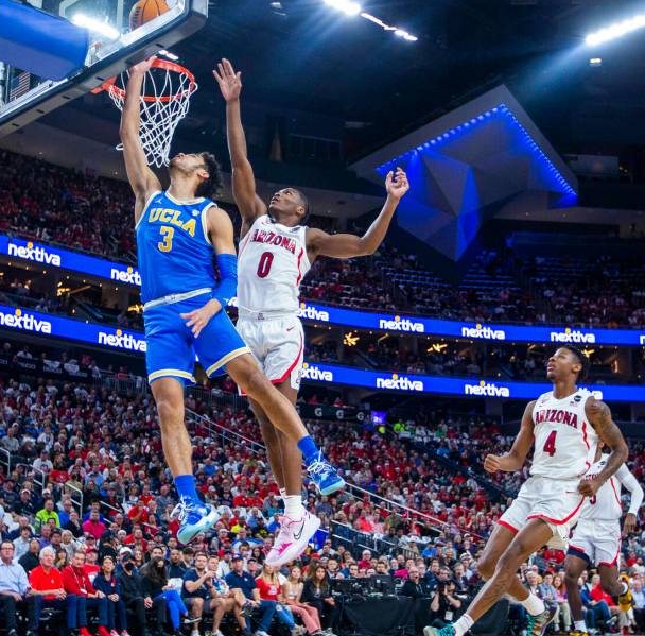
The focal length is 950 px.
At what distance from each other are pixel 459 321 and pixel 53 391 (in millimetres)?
20383

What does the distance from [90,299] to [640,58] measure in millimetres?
26315

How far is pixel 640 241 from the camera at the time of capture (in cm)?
4771

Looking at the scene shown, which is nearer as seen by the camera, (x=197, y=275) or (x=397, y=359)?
(x=197, y=275)

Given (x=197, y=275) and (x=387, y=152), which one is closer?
(x=197, y=275)

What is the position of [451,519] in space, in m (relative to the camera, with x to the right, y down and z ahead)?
(3.65, 5.70, 26.88)

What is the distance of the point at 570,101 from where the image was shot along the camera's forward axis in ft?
147

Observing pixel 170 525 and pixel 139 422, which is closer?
pixel 170 525

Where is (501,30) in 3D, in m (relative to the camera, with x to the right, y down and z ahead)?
(6.82, -10.96, 36.41)

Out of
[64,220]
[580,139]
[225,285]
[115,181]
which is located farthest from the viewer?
[580,139]

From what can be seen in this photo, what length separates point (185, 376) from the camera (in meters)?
6.22

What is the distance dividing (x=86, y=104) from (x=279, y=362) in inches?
1242

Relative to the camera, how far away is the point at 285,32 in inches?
1458

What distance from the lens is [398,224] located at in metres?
45.2

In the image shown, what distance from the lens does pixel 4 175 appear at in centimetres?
3441

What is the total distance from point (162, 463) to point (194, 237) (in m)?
16.9

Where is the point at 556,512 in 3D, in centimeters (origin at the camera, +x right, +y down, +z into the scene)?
(196, 163, 795)

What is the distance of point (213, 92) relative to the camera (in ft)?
131

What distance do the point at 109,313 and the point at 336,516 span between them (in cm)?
1558

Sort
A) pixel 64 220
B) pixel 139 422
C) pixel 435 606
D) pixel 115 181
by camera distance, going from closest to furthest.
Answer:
pixel 435 606, pixel 139 422, pixel 64 220, pixel 115 181

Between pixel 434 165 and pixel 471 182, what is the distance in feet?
7.02

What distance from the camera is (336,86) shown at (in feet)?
142

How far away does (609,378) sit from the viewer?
141 feet
